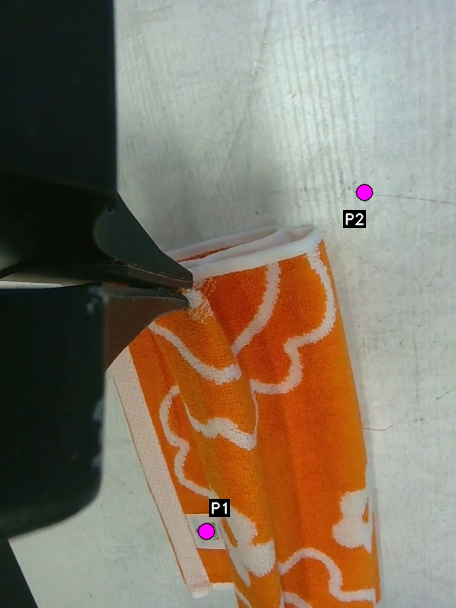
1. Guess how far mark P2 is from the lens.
~0.181 m.
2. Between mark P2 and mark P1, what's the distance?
~0.237 m.
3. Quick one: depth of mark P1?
~0.253 m.
